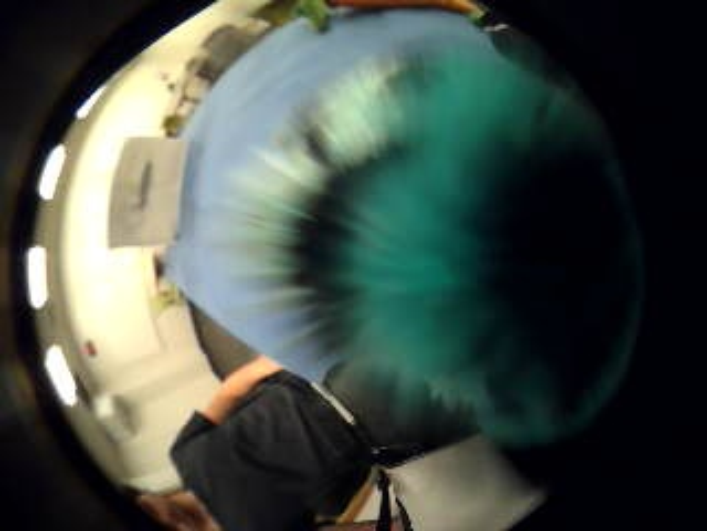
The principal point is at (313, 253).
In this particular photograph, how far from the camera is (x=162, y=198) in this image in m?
0.250

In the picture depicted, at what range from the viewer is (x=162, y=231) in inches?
10.30

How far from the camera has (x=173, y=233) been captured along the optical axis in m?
0.280

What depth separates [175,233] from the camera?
0.283m

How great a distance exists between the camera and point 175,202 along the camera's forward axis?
27.4cm
